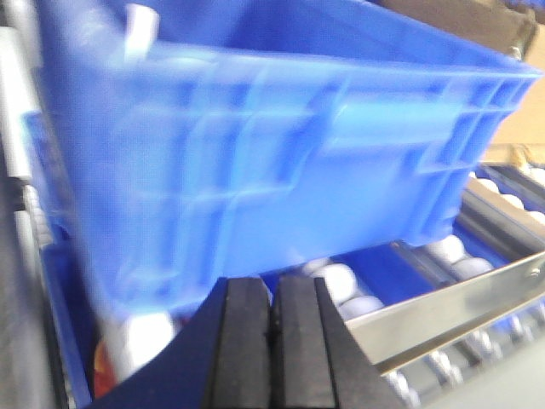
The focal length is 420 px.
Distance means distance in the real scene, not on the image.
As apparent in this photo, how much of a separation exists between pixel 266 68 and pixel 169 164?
0.067 m

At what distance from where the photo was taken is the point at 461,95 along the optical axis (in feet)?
0.914

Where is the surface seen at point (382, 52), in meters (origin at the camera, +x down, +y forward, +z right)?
(-0.138, 0.442, 0.125)

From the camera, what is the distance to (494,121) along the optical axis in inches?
12.68

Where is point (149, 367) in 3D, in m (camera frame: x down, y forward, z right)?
(0.033, 0.076, -0.020)

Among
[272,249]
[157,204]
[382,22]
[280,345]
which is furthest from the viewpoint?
[382,22]

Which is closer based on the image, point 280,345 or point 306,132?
point 280,345

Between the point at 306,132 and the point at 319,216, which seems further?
the point at 319,216

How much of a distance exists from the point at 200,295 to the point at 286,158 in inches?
4.37

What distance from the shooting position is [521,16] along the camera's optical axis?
0.509 m

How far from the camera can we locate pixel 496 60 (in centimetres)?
34.8

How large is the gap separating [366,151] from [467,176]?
13.7 centimetres

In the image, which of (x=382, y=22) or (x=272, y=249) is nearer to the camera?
(x=272, y=249)

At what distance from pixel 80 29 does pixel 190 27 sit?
1.321 feet

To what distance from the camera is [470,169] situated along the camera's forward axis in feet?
1.149

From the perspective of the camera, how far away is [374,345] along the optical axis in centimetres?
30.0

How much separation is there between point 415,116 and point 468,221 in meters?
0.278

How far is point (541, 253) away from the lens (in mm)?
386

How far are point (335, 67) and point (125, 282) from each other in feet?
0.548

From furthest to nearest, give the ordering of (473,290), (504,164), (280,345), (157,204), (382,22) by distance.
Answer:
1. (504,164)
2. (382,22)
3. (473,290)
4. (157,204)
5. (280,345)

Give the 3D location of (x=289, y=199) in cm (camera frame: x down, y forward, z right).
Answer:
(1.0, 26.6, 1.7)

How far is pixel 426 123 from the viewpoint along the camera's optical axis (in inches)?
10.52

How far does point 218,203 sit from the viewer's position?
0.237 meters
